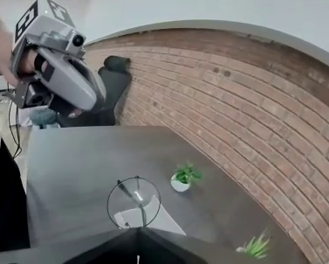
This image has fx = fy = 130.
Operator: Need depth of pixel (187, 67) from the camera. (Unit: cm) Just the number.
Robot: 86.9
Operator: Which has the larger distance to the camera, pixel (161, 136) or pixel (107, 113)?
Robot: pixel (107, 113)
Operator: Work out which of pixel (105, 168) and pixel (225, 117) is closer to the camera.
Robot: pixel (105, 168)
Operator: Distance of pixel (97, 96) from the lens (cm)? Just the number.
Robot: 13.0
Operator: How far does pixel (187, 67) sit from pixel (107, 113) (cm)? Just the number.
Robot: 85.3
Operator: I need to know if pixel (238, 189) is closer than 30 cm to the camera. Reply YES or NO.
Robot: NO
